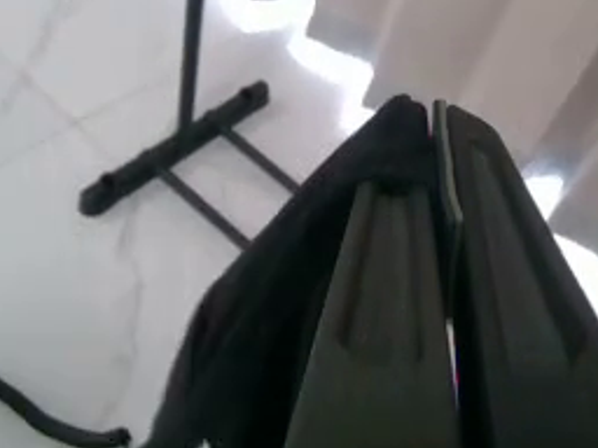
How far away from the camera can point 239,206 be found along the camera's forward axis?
126.1 centimetres

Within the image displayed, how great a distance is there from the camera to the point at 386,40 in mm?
1392

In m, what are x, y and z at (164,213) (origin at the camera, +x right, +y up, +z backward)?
(-0.210, 0.020, -1.225)

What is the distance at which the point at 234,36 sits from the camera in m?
1.456

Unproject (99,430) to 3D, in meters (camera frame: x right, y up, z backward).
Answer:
(-0.254, -0.263, -1.023)

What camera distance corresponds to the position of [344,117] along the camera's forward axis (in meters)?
1.388

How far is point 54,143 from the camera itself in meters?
1.263

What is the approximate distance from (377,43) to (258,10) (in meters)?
0.257

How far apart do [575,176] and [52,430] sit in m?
0.878

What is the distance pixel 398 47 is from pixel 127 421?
78.8 centimetres

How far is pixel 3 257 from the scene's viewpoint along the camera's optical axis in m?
1.134

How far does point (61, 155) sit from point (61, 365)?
0.362 meters

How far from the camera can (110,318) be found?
1.112 m

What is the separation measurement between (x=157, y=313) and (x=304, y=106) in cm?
48.6

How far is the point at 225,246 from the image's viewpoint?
1207 millimetres

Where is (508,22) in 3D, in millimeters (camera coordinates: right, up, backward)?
(344, 332, -1190)

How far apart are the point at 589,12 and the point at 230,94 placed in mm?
644

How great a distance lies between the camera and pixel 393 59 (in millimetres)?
1397
